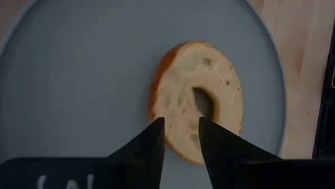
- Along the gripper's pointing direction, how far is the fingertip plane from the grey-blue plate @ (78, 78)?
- Looks like 3 cm.
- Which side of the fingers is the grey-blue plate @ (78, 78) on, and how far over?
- Roughly 8 cm left.
